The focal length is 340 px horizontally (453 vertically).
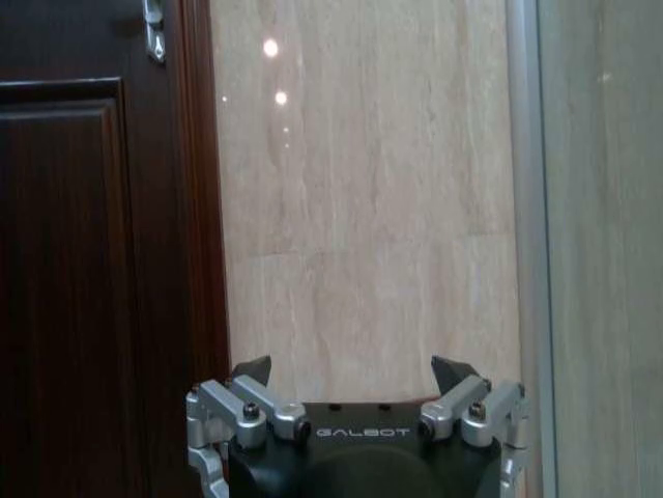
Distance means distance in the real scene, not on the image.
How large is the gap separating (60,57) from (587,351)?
1.054 meters

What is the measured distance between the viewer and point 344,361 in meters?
0.564

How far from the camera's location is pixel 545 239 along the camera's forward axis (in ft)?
1.872

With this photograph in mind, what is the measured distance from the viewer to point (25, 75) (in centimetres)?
60.4

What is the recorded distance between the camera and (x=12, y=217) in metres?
0.604

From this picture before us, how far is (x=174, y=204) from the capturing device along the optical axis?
633mm

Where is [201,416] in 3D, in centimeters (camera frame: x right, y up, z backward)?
(-6.1, -5.5, -14.7)

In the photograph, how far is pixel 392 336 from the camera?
22.56 inches

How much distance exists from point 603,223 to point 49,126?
40.82 inches

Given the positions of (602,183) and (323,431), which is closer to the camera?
(323,431)

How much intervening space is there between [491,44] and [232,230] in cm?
52.0

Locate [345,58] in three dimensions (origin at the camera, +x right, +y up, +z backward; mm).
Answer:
(14, 247, -567)

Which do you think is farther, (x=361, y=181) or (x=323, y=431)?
(x=361, y=181)

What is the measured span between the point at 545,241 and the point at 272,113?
1.613ft

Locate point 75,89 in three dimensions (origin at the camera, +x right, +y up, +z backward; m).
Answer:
(-0.490, 0.226, -0.614)

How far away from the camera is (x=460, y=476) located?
112 millimetres

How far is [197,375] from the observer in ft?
1.750

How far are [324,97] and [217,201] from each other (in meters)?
0.221

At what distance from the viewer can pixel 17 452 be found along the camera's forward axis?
0.612 m

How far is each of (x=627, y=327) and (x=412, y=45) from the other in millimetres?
553
